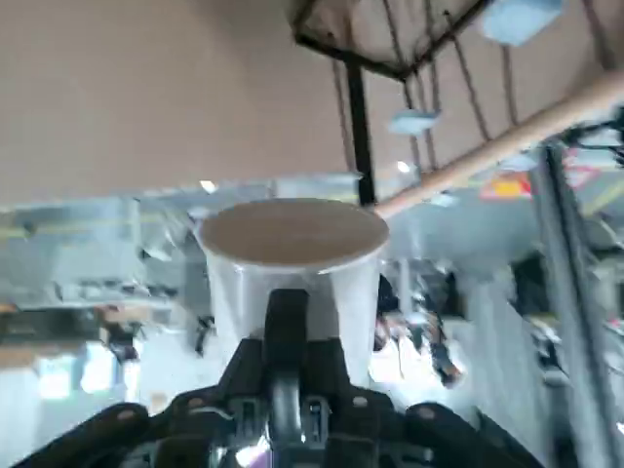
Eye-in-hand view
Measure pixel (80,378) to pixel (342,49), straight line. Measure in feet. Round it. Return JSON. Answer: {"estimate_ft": 18}
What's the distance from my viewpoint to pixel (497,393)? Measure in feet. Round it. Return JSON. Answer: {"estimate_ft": 19}
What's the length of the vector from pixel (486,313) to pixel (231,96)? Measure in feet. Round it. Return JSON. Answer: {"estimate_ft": 21}
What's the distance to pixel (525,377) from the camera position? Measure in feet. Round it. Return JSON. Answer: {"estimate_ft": 19}
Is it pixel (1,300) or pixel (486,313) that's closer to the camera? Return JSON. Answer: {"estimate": "pixel (1,300)"}
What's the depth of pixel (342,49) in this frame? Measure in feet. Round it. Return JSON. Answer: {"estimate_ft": 1}
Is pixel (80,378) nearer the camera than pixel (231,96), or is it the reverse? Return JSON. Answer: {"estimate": "pixel (231,96)"}
